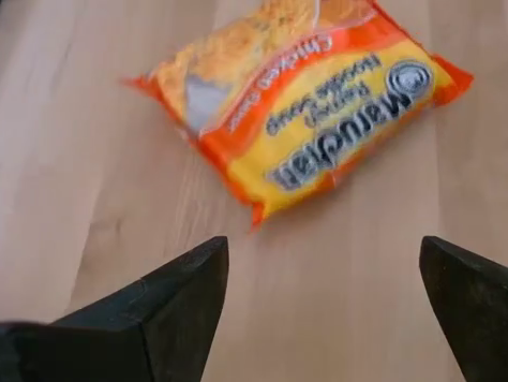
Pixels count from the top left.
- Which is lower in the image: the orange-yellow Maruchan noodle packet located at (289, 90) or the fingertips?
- the fingertips
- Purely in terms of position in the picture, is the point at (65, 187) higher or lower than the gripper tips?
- higher
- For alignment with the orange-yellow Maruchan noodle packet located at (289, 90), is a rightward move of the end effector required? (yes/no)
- no
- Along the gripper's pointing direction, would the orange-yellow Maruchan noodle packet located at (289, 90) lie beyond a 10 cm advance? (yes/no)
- no
